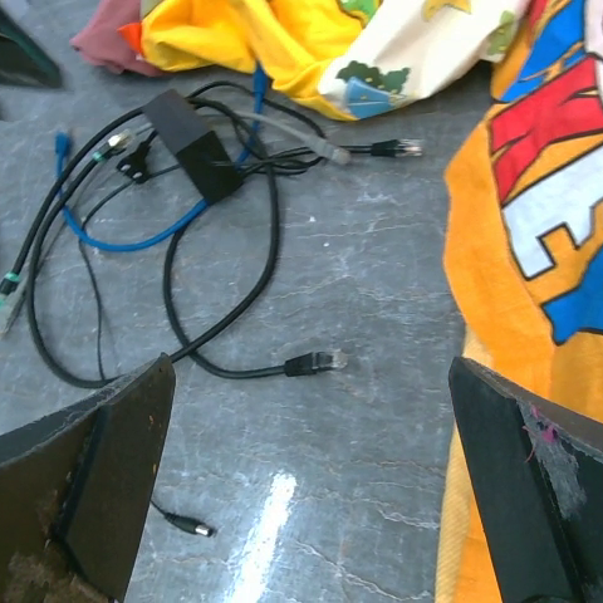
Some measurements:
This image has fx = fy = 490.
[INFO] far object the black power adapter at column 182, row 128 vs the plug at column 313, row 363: the black power adapter
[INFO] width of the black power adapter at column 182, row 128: 3.6 cm
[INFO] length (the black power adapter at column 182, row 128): 11.0 cm
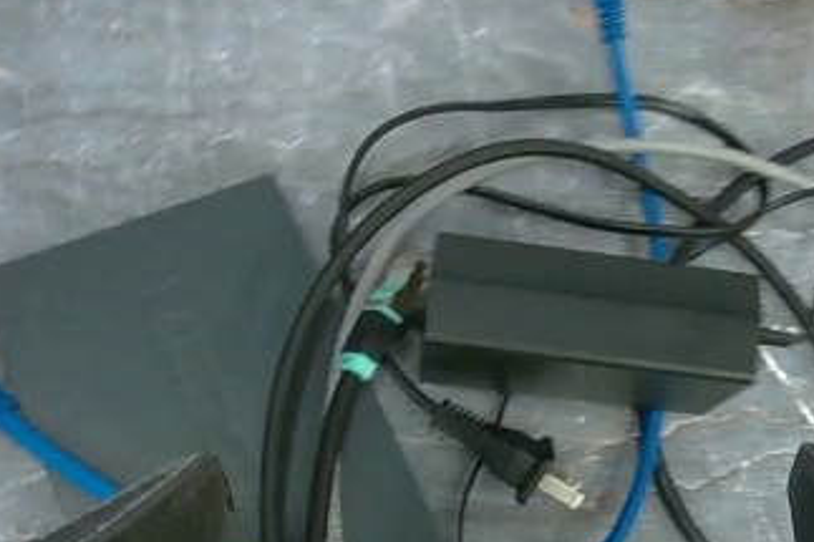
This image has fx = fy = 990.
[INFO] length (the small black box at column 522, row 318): 10.4 cm
